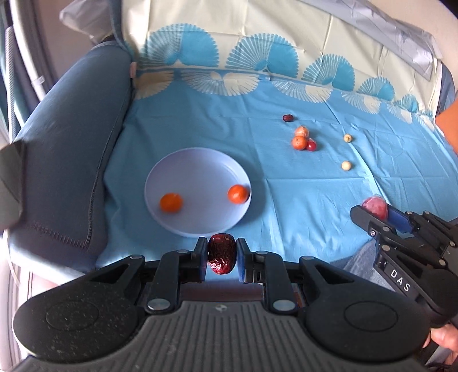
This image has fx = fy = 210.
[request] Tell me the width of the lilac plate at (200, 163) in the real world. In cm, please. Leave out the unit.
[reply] 19.7
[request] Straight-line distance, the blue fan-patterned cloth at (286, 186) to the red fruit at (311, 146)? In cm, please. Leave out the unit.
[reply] 14.6
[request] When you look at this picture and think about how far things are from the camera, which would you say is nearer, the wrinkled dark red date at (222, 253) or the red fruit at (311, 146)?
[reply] wrinkled dark red date
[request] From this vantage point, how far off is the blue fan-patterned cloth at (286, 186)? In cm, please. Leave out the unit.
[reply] 43.7
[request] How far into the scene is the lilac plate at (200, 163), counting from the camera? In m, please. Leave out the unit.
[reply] 0.434
